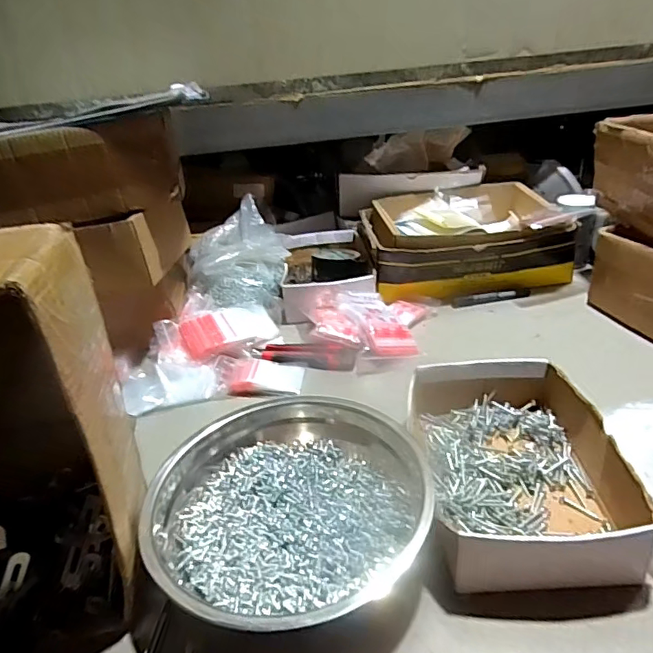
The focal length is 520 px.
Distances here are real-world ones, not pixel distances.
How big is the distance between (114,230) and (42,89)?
1.098 ft

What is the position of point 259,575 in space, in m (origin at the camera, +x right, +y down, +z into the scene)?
(-0.055, 0.206, 0.434)

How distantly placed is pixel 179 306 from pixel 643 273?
2.225ft

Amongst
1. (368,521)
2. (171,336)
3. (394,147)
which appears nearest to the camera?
(368,521)

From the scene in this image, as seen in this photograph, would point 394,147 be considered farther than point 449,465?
Yes

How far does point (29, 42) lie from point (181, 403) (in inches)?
23.77

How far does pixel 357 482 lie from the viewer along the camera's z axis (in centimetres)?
52.2

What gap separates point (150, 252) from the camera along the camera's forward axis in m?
0.72

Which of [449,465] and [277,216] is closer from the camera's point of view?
[449,465]

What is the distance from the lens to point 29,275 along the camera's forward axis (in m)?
0.32

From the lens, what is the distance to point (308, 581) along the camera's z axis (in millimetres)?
432

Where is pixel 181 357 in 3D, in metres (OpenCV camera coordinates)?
(-0.207, 0.044, 0.739)

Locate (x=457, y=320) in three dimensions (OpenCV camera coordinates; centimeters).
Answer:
(20.7, -0.9, 81.5)

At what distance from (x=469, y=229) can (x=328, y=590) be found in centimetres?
63.0

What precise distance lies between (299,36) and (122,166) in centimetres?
37.6

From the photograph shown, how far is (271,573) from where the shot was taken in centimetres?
43.7

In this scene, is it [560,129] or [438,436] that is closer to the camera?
[438,436]

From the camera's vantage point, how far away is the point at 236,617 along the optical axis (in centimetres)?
36.0

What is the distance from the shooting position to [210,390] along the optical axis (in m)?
0.69

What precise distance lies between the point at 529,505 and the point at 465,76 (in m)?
0.71

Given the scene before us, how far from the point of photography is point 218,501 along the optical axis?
0.50 m

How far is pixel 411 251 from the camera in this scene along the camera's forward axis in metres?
0.83

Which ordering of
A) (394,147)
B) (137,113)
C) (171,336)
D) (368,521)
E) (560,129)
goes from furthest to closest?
(560,129) → (394,147) → (171,336) → (137,113) → (368,521)
